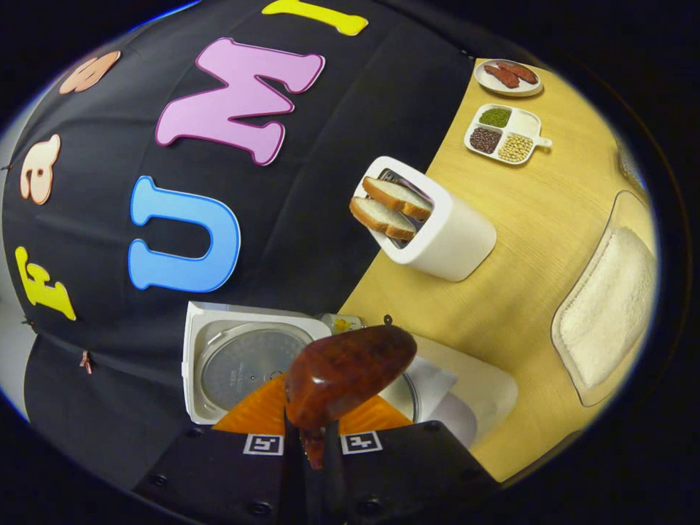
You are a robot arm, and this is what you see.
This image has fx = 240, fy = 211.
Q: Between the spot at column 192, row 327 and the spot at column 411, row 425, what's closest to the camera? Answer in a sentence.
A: The spot at column 411, row 425 is in front.
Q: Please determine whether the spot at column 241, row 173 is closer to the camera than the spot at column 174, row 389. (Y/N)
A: Y
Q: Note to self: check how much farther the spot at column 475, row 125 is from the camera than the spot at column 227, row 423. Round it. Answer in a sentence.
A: That's about 12 inches.
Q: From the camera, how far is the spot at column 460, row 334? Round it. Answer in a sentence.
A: I'd estimate 15 inches.
